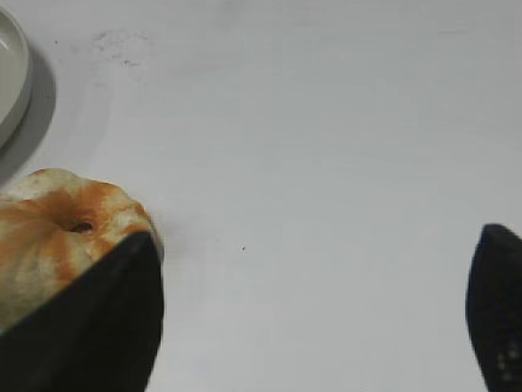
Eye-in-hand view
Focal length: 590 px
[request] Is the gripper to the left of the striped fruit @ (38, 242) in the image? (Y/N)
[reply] N.
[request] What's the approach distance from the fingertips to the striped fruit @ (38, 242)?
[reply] 181 millimetres.
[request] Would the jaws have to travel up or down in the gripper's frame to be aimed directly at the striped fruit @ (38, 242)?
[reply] Down.
